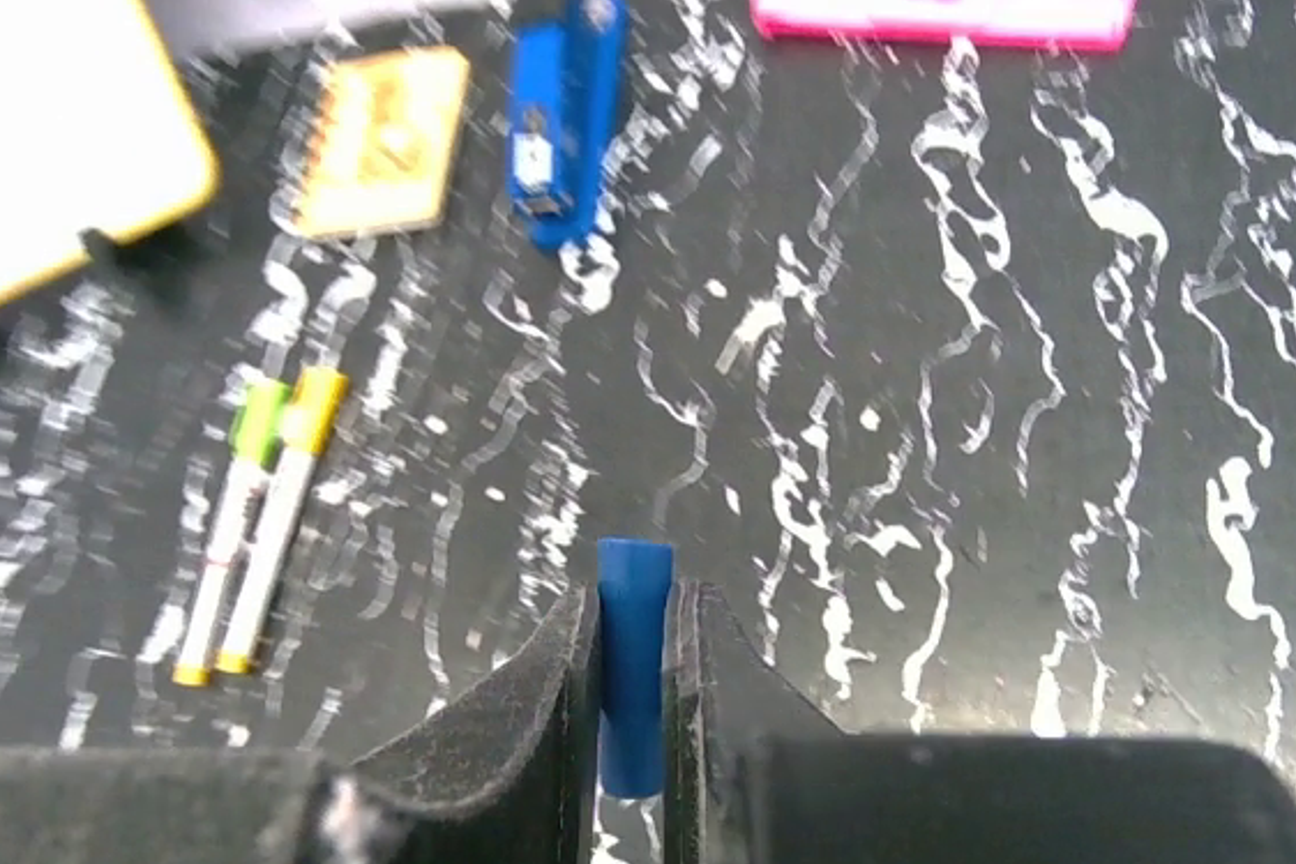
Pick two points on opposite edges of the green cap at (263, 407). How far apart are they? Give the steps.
Physical span ≈ 3.8 cm
Edge pixels: (247, 457), (272, 381)
Span in pixels = √((272 - 247)² + (457 - 381)²) = 80 px
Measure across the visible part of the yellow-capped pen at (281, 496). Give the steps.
Physical span ≈ 14.1 cm
Edge pixels: (222, 671), (325, 370)
Span in pixels = √((325 - 222)² + (671 - 370)²) = 318 px
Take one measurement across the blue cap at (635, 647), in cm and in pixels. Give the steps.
Physical span ≈ 4.1 cm
Edge pixels: (635, 540), (635, 798)
Span in pixels = 798 - 540 = 258 px
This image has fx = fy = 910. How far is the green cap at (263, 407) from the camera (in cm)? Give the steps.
Distance from the camera = focal length × physical span / span in pixels = 910 × 3.8 / 80 = 43.2 cm
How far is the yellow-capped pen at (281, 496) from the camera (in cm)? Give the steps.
Distance from the camera = focal length × physical span / span in pixels = 910 × 14.1 / 318 = 40.3 cm
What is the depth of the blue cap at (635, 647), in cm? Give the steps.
Distance from the camera = focal length × physical span / span in pixels = 910 × 4.1 / 258 = 14.5 cm
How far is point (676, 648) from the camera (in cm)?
10.9
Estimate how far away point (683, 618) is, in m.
0.120
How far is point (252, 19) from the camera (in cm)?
53.9
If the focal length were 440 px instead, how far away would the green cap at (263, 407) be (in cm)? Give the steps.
Distance from the camera = focal length × physical span / span in pixels = 440 × 3.8 / 80 = 20.9 cm
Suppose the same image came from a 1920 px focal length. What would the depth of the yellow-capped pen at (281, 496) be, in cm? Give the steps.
Distance from the camera = focal length × physical span / span in pixels = 1920 × 14.1 / 318 = 85.1 cm
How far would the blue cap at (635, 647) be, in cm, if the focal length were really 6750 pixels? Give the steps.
Distance from the camera = focal length × physical span / span in pixels = 6750 × 4.1 / 258 = 107.3 cm
